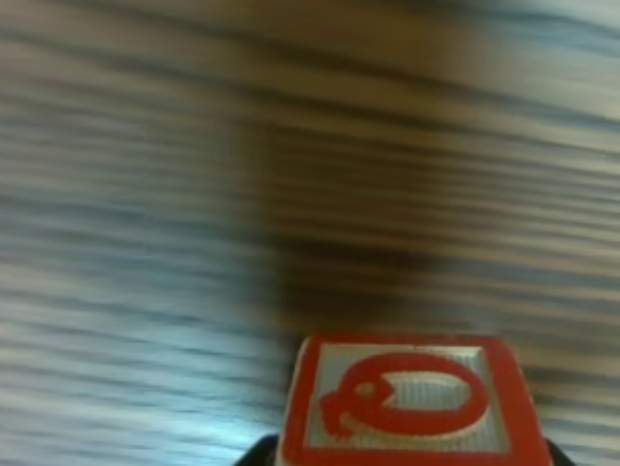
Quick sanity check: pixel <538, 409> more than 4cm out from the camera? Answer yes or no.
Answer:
Yes
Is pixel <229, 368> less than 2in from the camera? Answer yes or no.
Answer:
No
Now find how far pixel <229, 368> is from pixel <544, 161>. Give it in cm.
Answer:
Just about 5cm.
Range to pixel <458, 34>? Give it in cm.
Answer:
Maybe 8cm.
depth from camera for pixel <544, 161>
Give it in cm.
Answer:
About 9cm from the camera.
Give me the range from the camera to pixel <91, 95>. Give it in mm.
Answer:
The depth is 89mm.
